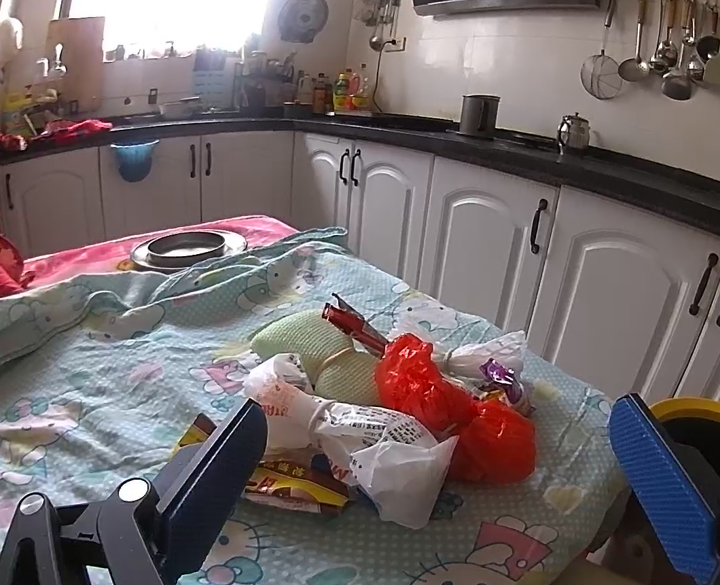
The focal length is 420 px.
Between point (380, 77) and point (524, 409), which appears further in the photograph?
point (380, 77)

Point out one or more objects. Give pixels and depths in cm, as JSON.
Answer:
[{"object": "patterned cloth", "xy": [94, 375], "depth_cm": 33.9}]

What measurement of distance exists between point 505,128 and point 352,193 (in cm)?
65.9

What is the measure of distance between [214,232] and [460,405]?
581 mm

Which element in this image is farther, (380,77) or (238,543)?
(380,77)

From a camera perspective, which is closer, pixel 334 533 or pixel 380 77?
pixel 334 533

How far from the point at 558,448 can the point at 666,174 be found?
116.5 cm

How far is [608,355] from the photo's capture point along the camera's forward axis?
0.787 metres

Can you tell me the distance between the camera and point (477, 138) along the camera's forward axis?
48.15 inches

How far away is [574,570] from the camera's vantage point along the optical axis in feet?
0.850

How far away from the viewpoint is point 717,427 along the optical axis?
385 millimetres

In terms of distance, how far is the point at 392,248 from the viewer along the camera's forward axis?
133.2 cm

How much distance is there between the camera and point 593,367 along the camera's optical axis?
0.825m

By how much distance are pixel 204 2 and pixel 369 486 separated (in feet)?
7.566

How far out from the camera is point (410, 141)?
1136 millimetres

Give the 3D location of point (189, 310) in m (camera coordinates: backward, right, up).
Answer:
(-0.454, -0.197, -0.020)

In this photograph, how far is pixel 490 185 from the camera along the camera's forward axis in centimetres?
96.4

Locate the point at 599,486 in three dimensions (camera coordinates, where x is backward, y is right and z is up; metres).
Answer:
(-0.262, 0.180, -0.154)
